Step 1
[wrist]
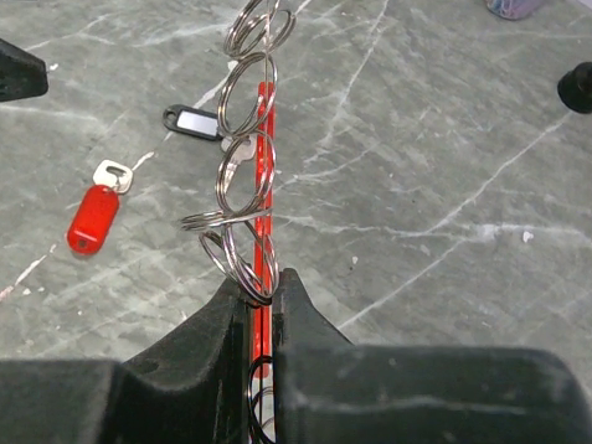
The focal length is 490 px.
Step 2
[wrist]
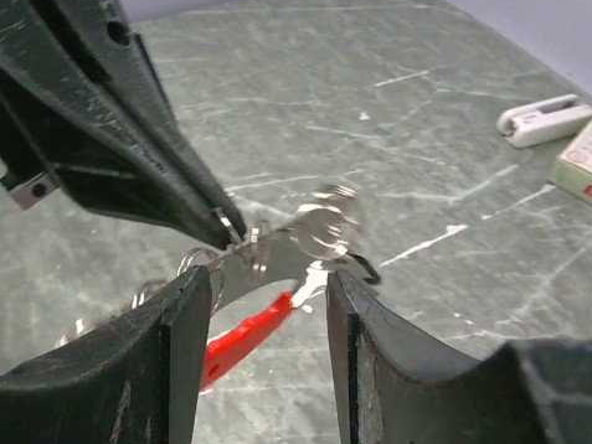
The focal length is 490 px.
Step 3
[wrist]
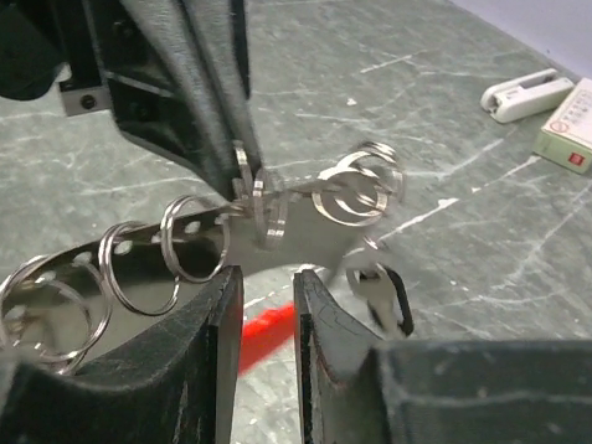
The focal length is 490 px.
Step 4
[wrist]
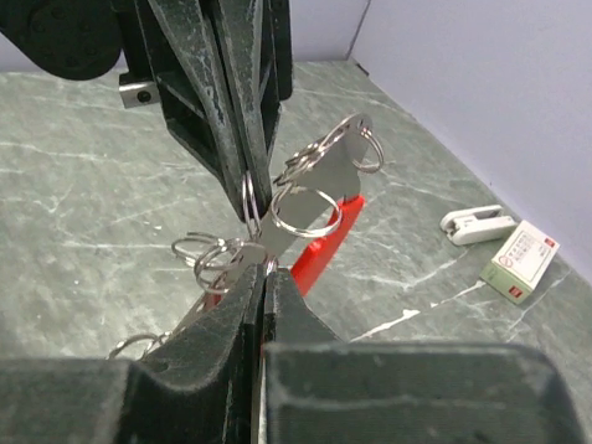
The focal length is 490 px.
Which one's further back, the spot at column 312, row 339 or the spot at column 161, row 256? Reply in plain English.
The spot at column 161, row 256 is deeper.

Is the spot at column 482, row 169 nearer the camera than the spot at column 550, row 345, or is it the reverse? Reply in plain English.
The spot at column 550, row 345 is closest.

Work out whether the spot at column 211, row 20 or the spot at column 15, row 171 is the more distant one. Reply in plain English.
Looks like the spot at column 15, row 171.

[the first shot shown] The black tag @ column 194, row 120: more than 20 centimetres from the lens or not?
yes

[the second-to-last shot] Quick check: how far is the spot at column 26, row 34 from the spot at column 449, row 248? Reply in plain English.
About 36.3 centimetres.

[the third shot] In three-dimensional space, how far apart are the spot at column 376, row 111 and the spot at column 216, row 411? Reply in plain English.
Roughly 51.0 centimetres.

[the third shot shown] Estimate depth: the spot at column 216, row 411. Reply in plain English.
Depth: 9.1 centimetres.

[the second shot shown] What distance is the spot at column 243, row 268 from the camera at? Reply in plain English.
It's 17.5 centimetres away.

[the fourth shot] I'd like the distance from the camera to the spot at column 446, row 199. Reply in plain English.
Looks like 69.4 centimetres.

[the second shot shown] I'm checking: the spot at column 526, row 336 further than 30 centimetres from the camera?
yes

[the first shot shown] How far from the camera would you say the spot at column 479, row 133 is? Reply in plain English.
Maybe 40.3 centimetres.

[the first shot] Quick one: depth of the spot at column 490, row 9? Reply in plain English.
About 45.0 centimetres from the camera.

